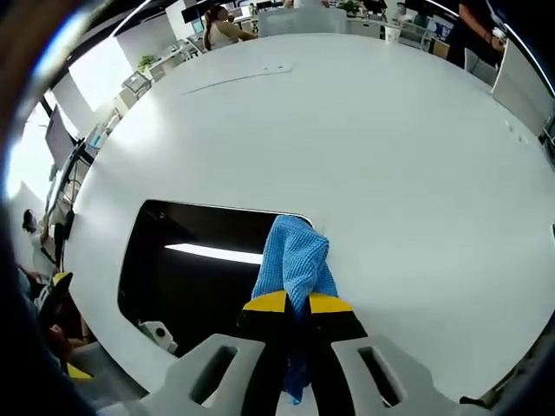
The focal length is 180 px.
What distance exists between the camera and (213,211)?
0.546ft

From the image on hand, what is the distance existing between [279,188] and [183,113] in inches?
10.87

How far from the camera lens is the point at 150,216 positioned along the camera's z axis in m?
0.176

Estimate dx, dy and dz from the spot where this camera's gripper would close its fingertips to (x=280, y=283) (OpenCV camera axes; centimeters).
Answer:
(-1.6, -0.8, -1.5)

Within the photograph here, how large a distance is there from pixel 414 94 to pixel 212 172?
1.239 feet

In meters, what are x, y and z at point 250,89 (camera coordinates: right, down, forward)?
(-0.066, -0.215, 0.268)

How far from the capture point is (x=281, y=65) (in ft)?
1.016

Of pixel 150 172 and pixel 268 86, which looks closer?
pixel 150 172

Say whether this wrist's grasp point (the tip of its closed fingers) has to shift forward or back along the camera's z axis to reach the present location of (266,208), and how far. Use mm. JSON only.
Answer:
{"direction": "forward", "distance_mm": 35}

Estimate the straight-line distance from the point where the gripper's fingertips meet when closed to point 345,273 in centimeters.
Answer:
3.5

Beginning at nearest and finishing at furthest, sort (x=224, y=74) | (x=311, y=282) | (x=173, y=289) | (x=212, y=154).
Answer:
(x=311, y=282), (x=173, y=289), (x=212, y=154), (x=224, y=74)

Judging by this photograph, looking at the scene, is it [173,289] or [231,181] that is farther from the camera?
[231,181]

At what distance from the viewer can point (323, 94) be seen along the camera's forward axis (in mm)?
234

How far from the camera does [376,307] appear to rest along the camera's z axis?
115mm

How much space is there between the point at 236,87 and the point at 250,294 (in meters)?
0.346

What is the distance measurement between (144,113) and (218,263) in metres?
0.510

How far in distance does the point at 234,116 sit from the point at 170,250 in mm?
199

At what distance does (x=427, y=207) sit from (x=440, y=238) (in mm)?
34

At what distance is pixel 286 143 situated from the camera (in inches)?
7.65

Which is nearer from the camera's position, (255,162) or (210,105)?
(255,162)

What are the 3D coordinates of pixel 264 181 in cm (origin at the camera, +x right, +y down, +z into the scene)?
(-2.2, -2.8, 17.6)

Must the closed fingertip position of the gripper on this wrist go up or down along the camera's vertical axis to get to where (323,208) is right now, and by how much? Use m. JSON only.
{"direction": "up", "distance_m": 0.057}

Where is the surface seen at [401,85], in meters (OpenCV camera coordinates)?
(0.227, -0.250, 0.245)

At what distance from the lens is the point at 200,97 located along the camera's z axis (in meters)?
0.290

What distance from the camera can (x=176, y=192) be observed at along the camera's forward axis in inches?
7.34

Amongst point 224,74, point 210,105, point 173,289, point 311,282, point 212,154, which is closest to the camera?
point 311,282

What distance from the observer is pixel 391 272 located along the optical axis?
125mm
